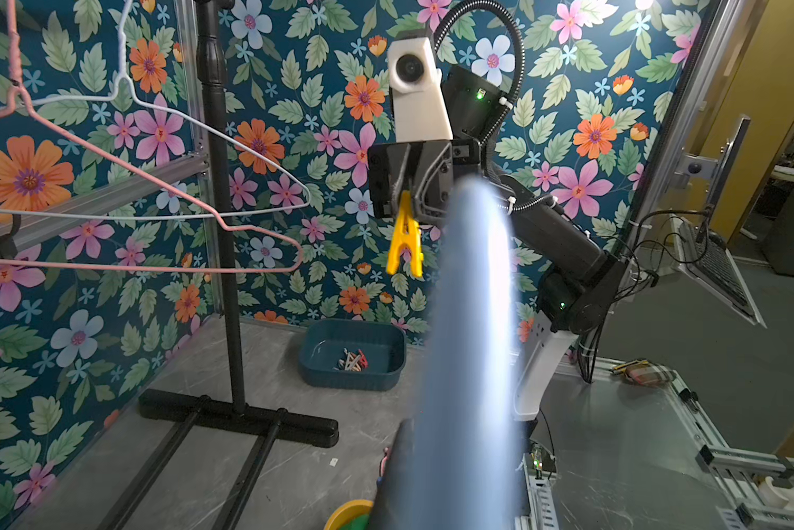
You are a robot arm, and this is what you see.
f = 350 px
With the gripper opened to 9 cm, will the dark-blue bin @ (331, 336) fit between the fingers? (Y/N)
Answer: N
